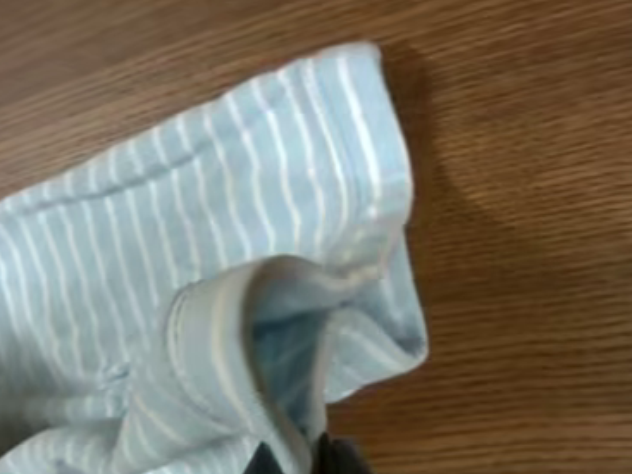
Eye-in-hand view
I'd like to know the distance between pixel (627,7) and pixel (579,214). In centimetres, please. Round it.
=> about 6cm
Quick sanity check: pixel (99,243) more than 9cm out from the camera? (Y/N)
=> Y
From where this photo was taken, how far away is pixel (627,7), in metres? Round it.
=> about 0.15m
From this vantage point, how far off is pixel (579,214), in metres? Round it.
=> about 0.15m
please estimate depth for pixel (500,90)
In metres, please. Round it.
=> about 0.16m
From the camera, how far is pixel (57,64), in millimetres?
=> about 209mm
